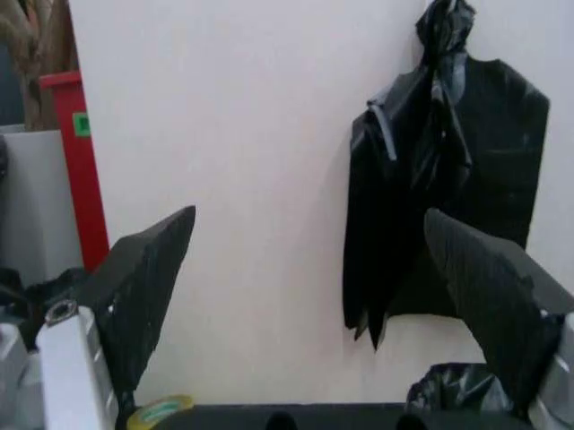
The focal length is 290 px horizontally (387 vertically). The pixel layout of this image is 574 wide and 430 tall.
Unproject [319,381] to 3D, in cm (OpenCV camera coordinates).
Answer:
(7.3, 26.3, 61.8)

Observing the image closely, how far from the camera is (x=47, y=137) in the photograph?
76.2cm

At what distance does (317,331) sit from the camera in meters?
0.586

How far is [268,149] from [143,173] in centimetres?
22.7

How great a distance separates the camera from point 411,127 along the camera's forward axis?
405 mm

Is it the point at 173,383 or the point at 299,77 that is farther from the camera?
the point at 173,383

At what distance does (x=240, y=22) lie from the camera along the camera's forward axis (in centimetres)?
46.1

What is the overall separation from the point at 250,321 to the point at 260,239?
13.2cm

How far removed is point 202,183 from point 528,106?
52.4 centimetres

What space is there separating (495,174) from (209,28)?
48.9 cm

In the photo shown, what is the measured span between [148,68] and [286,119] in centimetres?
23.6

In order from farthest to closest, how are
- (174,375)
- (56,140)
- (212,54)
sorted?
(56,140) > (174,375) > (212,54)

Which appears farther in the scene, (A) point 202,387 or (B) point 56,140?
(B) point 56,140

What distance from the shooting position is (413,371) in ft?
2.010

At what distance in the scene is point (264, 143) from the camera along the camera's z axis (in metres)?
0.503

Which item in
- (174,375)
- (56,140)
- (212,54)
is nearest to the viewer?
(212,54)

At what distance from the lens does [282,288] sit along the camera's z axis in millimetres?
564

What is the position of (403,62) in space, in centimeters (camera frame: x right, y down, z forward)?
(19.3, -19.0, 47.4)

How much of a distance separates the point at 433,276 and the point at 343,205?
7.41 inches

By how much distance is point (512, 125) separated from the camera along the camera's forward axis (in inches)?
17.32

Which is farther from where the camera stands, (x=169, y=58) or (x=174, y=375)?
(x=174, y=375)

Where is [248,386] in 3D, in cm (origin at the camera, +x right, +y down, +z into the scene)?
(-7.8, 27.4, 62.3)

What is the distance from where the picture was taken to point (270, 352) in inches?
23.52
